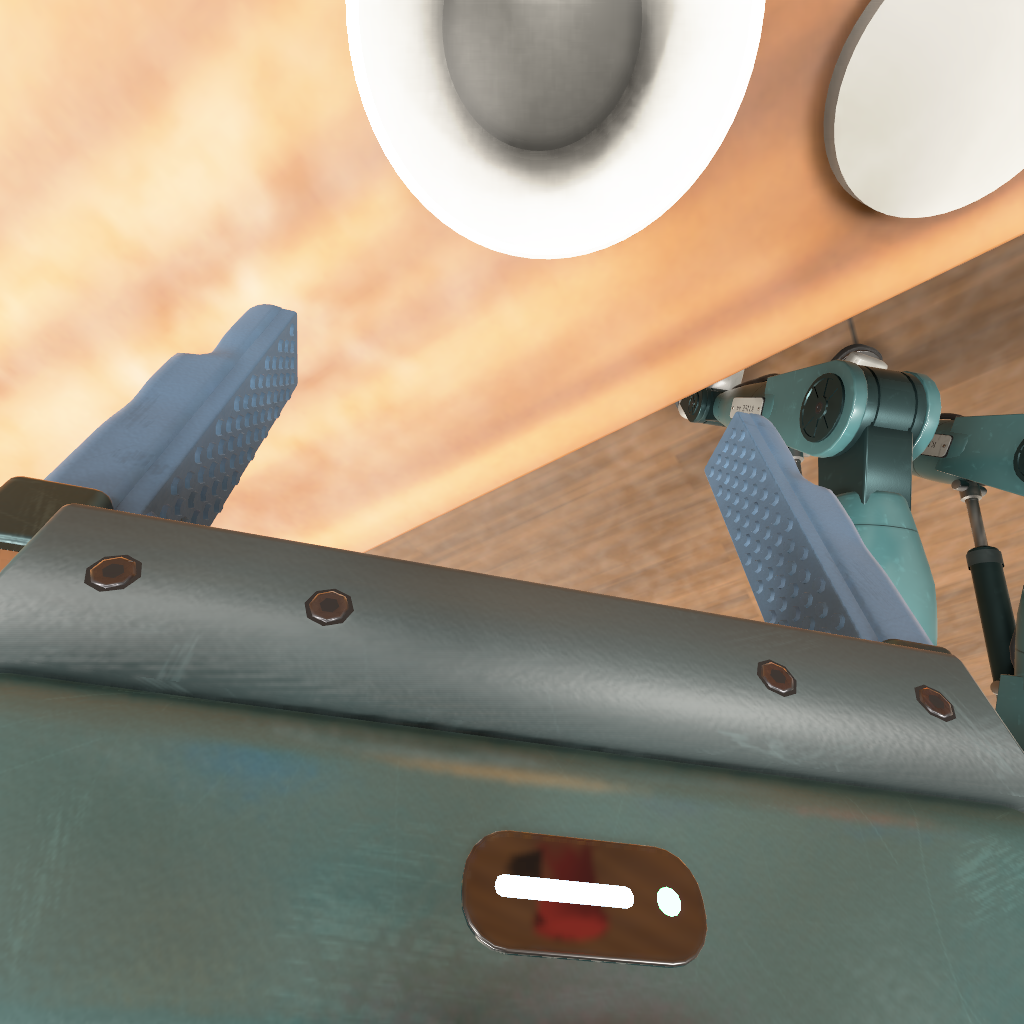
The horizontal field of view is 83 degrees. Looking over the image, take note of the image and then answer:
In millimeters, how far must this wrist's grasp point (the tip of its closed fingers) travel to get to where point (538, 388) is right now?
90

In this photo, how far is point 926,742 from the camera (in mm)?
65

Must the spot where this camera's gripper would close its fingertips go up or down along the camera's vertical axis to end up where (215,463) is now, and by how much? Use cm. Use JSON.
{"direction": "down", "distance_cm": 2.1}

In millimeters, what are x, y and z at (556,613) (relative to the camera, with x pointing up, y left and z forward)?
(-12, -5, 66)

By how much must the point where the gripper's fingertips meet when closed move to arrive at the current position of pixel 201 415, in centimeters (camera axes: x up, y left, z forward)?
(-1.3, 5.5, -5.1)

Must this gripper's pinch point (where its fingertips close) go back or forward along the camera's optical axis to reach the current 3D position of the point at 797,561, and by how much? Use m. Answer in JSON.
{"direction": "back", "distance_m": 0.035}

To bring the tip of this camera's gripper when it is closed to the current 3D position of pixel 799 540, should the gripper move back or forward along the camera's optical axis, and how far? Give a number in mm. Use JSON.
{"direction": "back", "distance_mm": 34}

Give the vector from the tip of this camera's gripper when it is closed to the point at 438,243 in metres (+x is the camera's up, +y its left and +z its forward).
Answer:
(0.064, 0.027, 0.052)

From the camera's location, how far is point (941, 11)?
155 millimetres

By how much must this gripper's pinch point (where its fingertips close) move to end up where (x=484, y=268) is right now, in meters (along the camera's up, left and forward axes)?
(0.057, 0.012, 0.057)

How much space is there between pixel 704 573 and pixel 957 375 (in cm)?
64.4

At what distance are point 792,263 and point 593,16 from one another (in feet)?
0.333

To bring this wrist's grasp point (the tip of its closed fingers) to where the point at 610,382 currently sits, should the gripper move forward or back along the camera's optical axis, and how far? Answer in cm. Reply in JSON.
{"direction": "forward", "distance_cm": 8.5}

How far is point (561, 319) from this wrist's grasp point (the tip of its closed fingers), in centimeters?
8.3

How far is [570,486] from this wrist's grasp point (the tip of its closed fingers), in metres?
1.124

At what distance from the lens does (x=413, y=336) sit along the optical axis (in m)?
0.224

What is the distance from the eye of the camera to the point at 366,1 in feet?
0.318

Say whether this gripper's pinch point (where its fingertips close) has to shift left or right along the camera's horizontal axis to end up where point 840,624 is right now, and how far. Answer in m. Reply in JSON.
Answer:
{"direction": "right", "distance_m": 0.055}

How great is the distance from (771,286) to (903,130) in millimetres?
54

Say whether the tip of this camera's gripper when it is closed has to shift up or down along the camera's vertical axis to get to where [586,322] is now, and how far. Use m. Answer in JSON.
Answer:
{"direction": "up", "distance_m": 0.042}
